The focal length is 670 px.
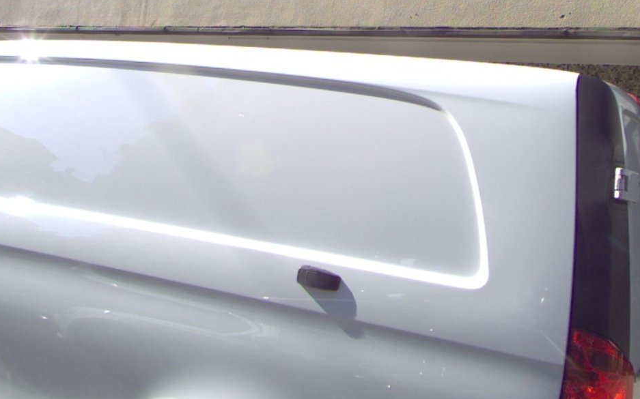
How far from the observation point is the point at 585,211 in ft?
4.91

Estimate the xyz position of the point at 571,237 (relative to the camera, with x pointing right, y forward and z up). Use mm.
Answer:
(588, 1571, -85)

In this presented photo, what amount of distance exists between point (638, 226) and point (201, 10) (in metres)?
9.47

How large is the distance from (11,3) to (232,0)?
5.46 m

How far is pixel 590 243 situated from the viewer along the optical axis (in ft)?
4.85

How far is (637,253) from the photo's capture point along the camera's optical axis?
156cm

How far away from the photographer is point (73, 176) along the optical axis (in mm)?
2400

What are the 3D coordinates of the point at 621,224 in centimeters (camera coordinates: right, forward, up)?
(68, 152, -5)

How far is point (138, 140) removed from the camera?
231cm

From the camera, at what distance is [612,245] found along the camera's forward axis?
153 centimetres

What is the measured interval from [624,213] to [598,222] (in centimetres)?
7

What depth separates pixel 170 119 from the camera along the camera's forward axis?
2280mm

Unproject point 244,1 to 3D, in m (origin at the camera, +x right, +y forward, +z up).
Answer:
(-1.11, 9.82, 2.81)

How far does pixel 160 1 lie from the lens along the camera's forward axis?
1070cm

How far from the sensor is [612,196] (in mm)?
1517

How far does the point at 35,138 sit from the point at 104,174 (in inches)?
16.7
